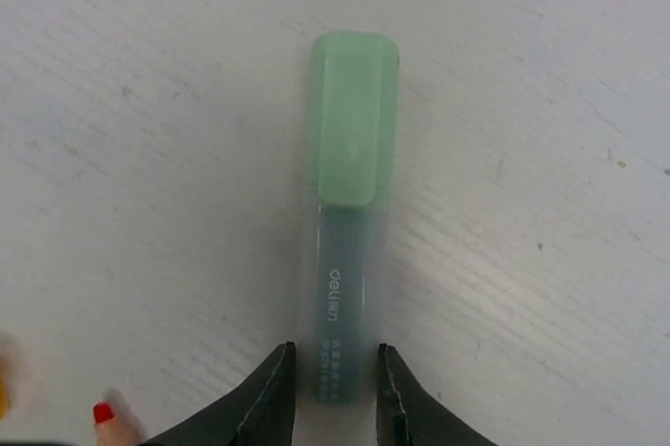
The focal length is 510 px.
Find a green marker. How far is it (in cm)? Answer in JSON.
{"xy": [353, 83], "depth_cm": 13.4}
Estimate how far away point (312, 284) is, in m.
0.144
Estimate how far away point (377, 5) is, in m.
0.144
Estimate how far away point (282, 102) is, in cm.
14.6
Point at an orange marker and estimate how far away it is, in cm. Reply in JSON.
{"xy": [118, 436], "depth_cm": 15.0}
